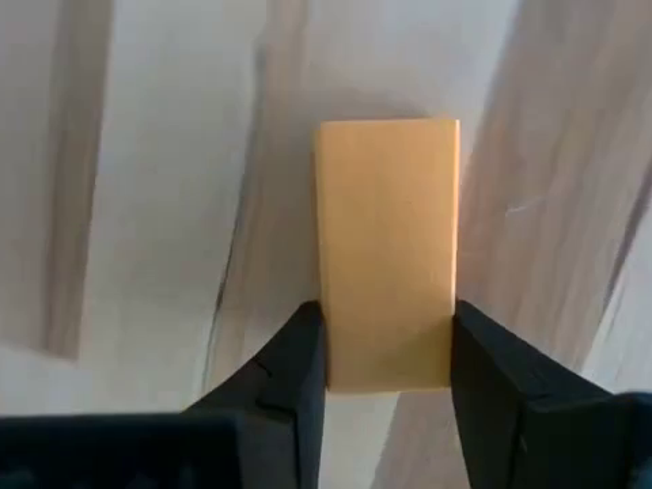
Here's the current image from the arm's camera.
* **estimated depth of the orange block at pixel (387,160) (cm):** 9.0
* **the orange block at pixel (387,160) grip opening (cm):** 2.8
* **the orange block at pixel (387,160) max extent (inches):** 2.3
